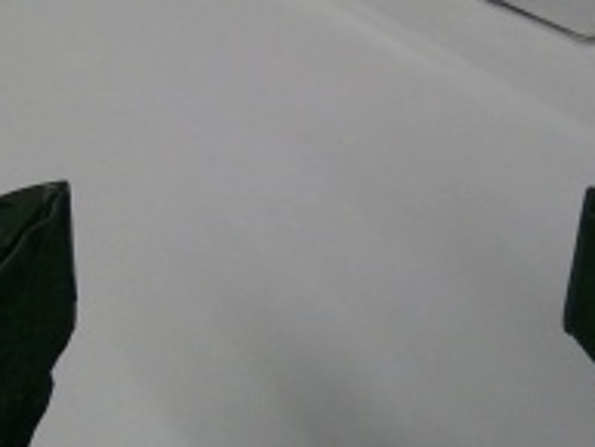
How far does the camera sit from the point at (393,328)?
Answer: approx. 19.0cm
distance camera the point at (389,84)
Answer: approx. 24.4cm
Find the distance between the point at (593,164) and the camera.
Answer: approx. 21.2cm
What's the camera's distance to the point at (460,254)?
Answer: approx. 20.0cm
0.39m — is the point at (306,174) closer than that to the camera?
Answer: yes
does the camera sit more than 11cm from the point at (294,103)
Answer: yes
